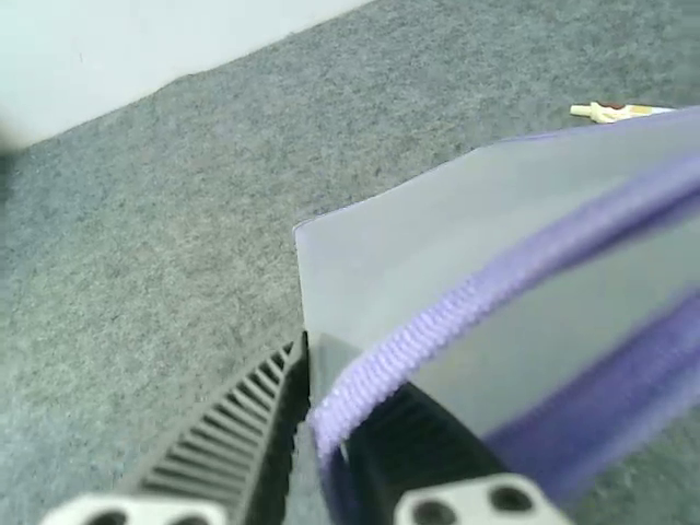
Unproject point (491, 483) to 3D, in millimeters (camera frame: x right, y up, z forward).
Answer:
(21, -33, 73)

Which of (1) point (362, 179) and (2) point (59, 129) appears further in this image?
(2) point (59, 129)

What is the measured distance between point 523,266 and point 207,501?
0.197ft

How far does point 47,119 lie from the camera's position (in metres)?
0.447

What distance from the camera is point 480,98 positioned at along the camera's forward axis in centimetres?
33.6

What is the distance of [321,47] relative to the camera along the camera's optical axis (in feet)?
1.367

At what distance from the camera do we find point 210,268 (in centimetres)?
32.4

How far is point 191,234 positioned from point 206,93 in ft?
0.496

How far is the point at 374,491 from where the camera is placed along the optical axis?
0.080 metres

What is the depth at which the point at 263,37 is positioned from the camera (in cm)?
43.6

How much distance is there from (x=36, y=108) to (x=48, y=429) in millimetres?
291

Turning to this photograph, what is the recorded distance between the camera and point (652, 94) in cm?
29.9

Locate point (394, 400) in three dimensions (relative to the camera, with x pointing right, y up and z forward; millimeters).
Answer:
(9, -27, 97)

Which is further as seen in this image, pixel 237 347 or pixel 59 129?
pixel 59 129

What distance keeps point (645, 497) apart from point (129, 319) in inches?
11.60

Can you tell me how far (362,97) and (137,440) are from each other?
10.74 inches

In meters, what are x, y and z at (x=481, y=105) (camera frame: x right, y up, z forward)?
(0.089, 0.106, 0.333)

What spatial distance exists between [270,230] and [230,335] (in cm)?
7.5

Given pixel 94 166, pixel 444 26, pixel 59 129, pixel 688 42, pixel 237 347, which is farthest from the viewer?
pixel 59 129

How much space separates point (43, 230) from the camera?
392mm

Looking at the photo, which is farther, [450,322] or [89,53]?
[89,53]

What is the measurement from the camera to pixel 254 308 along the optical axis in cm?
29.9

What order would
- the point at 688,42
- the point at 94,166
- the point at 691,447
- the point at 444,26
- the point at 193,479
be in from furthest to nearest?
the point at 94,166, the point at 444,26, the point at 688,42, the point at 691,447, the point at 193,479
